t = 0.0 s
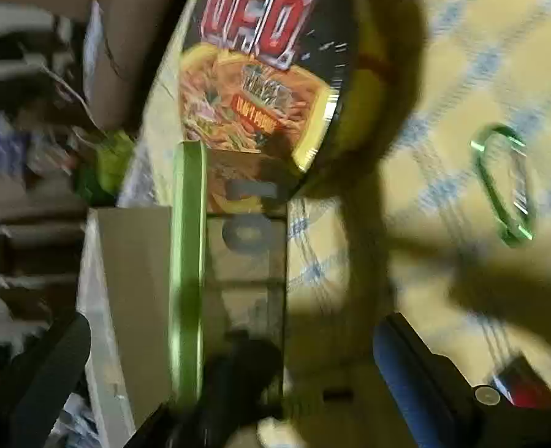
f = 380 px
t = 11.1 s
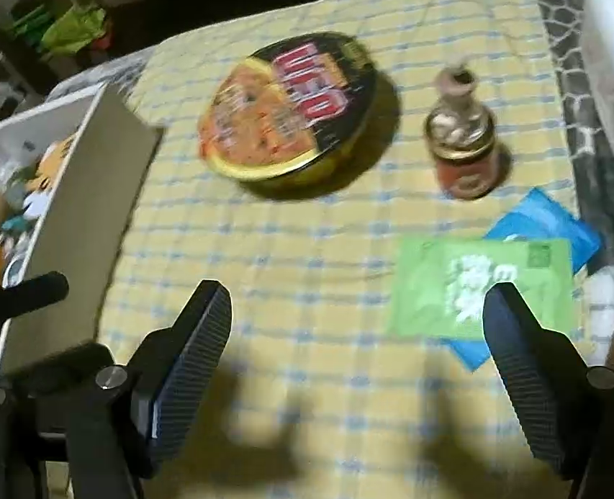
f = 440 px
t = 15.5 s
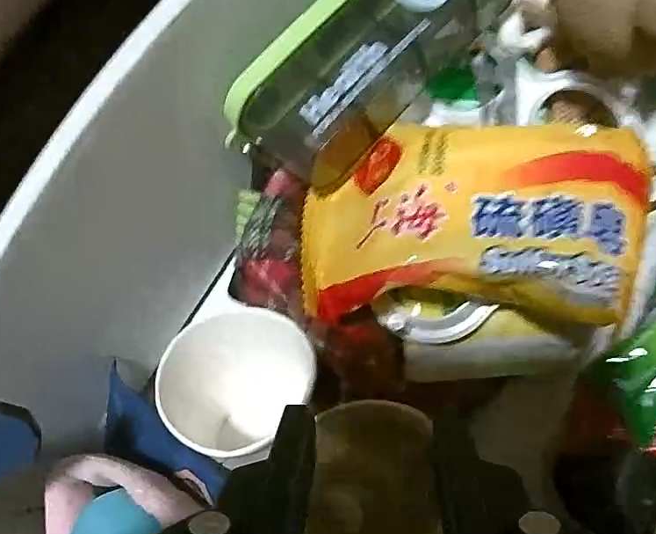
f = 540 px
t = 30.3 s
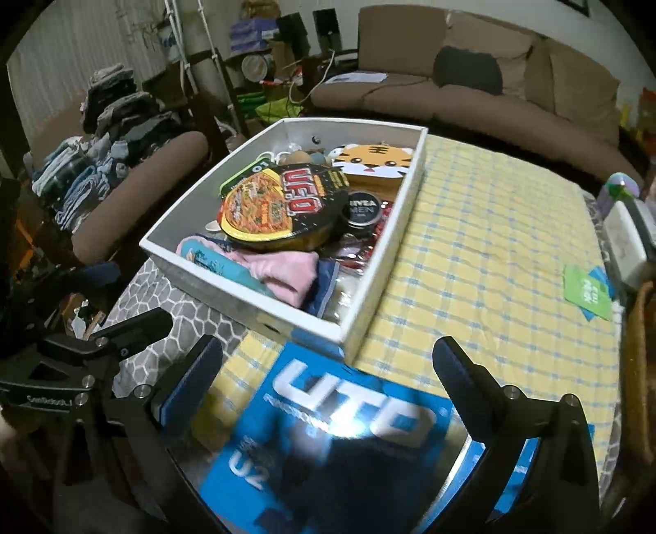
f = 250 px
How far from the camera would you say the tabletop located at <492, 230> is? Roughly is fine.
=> 33 centimeters
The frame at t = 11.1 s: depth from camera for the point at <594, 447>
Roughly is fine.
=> 6 centimeters
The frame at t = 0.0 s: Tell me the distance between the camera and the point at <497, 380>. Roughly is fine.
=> 10 centimeters
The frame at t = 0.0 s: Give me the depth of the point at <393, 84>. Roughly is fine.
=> 13 centimeters
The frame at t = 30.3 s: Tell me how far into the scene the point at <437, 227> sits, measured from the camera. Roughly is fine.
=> 34 centimeters
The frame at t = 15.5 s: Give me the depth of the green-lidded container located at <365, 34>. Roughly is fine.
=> 15 centimeters
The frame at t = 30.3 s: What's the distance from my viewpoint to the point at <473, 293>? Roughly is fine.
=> 27 centimeters
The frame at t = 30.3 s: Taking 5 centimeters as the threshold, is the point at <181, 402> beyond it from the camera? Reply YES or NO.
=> YES
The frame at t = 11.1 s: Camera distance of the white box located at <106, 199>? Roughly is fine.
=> 41 centimeters
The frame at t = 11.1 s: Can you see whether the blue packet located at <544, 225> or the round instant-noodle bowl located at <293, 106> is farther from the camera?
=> the round instant-noodle bowl
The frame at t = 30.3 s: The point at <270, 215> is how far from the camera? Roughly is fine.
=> 29 centimeters
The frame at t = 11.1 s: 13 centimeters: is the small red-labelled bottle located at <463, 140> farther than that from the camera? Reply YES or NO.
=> YES
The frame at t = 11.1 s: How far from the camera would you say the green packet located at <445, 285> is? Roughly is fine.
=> 28 centimeters
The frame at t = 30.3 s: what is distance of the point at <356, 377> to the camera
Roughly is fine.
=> 20 centimeters
